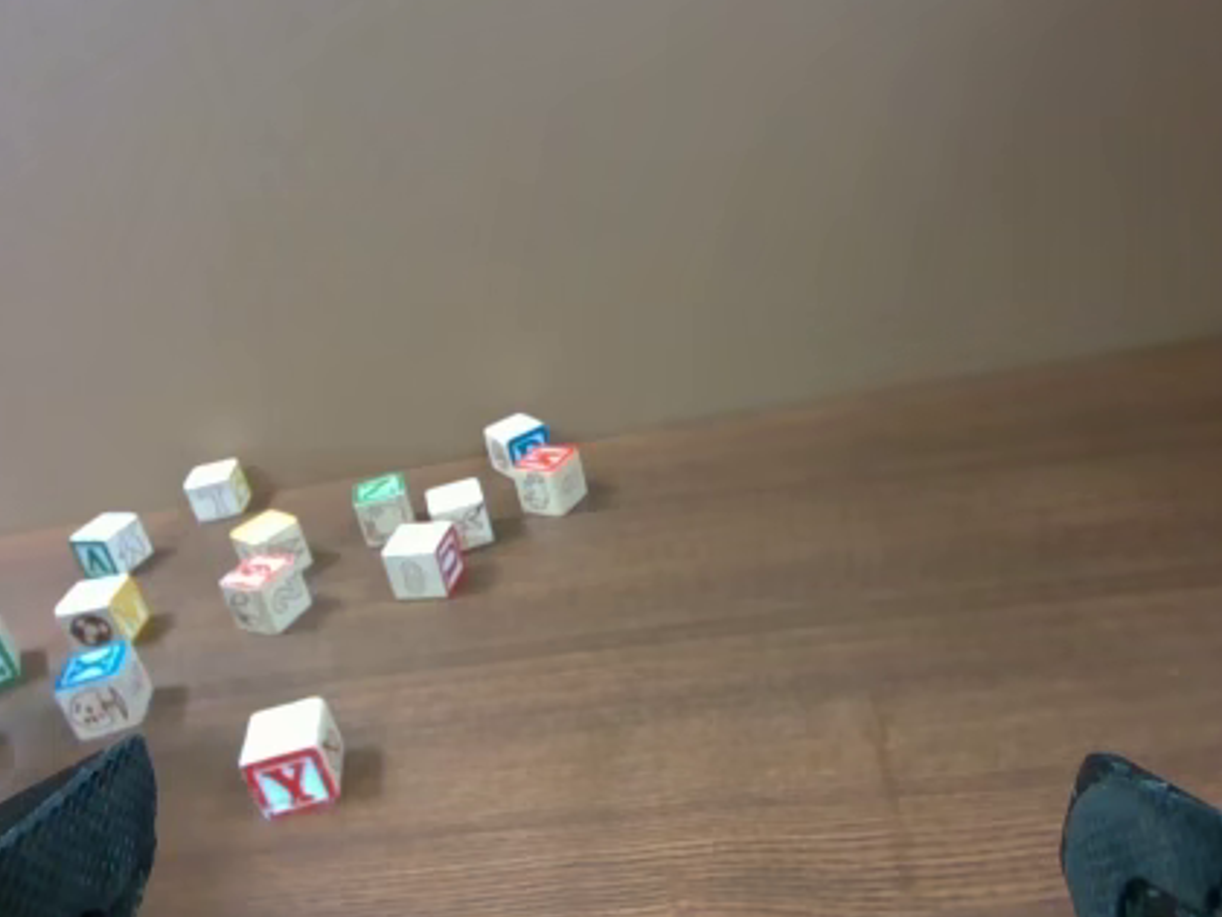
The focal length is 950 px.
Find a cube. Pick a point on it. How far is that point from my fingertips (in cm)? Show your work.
Where the fingertips would meet: pixel (608, 799), depth ≈ 9.5 cm
Cube: pixel (292, 740), depth ≈ 36.6 cm
Forward = object depth - fingertip depth = 36.6 - 9.5 = 27.1 cm
Right of the fingertips ≈ -12.4 cm
Down from the fingertips ≈ 7.7 cm
Straight-line distance = √(forward² + right² + down²) = √(27.1² + (-12.4)² + 7.7²) = 30.8 cm
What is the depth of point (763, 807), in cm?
33.1
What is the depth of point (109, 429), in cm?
65.1
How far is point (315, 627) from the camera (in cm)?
49.4
